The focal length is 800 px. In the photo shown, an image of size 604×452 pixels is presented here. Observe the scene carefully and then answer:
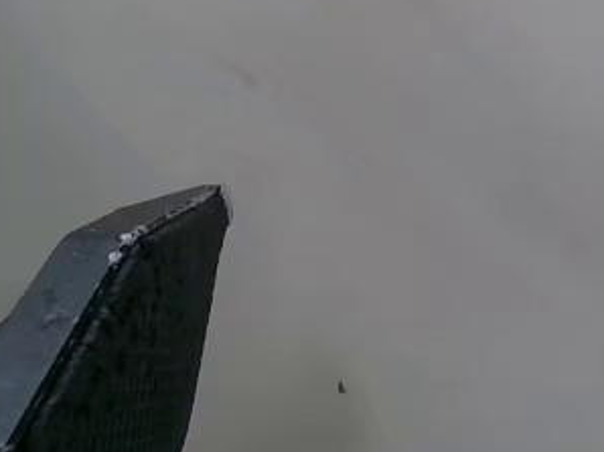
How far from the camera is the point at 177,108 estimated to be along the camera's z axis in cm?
13.4

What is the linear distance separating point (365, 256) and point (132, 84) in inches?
1.85

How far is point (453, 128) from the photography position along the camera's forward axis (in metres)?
0.153

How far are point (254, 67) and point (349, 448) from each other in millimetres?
67

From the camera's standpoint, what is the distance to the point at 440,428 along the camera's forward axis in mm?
126

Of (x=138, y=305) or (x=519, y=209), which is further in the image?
(x=519, y=209)

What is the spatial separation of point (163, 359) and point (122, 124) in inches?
2.24

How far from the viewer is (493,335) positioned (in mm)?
137

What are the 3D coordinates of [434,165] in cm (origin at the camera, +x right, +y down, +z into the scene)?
(2.5, -1.1, 14.8)

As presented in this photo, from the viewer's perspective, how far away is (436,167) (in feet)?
0.485

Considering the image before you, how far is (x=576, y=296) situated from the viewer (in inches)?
5.74

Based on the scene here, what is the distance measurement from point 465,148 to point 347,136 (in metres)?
0.024

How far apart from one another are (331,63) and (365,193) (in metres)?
0.027

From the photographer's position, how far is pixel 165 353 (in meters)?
0.083

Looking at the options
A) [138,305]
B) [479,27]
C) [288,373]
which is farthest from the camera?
[479,27]

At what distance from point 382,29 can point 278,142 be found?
0.038 metres

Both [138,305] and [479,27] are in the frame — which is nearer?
[138,305]

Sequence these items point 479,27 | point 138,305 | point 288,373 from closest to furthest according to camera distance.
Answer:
point 138,305
point 288,373
point 479,27

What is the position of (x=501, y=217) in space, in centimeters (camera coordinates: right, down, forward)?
(3.8, -0.1, 14.8)

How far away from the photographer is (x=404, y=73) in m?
0.155

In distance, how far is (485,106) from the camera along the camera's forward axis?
0.158 metres

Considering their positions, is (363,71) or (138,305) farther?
(363,71)

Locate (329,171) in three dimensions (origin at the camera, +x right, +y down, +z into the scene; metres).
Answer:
(0.005, -0.010, 0.139)
